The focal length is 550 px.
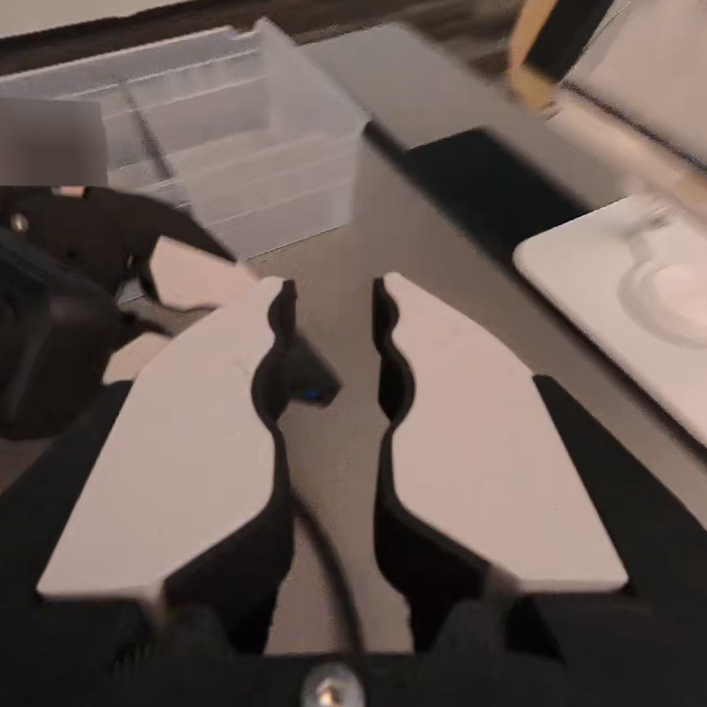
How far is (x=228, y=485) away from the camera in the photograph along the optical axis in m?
0.077

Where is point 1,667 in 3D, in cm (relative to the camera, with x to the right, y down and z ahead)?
(-3.6, 3.2, 5.8)

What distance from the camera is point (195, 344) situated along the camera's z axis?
10.2cm

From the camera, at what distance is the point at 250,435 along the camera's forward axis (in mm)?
84

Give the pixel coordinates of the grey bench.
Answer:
(417, 84)

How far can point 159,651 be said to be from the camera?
0.199 feet

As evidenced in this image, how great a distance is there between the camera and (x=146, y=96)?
495 millimetres

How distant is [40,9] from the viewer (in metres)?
2.229

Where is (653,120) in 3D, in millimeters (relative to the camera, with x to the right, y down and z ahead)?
(163, -130, 298)

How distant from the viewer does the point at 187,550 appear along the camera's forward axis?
6.8cm

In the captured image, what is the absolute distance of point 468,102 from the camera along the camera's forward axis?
600mm
